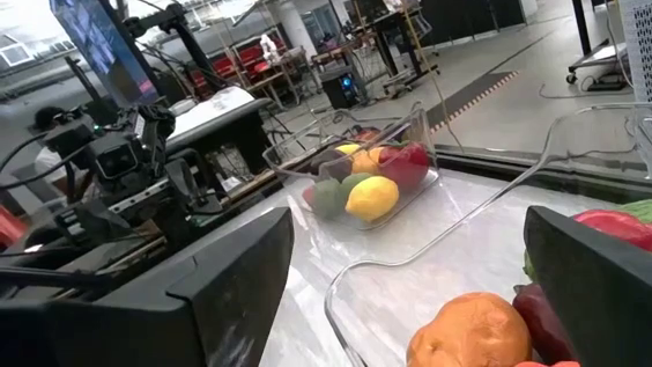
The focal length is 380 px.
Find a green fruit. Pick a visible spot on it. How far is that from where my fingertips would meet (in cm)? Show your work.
Where the fingertips would meet: at (409, 226), depth ≈ 10.9 cm
Green fruit: at (327, 205), depth ≈ 54.0 cm
Ahead = object depth - fingertip depth = 54.0 - 10.9 = 43.1 cm
Right of the fingertips ≈ -7.5 cm
Down from the fingertips ≈ 4.4 cm
Distance = sqrt(ahead^2 + right^2 + down^2) = sqrt(43.1^2 + (-7.5)^2 + 4.4^2) = 44.0 cm
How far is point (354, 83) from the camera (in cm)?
474.4
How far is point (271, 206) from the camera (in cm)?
70.0
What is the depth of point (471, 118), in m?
3.017
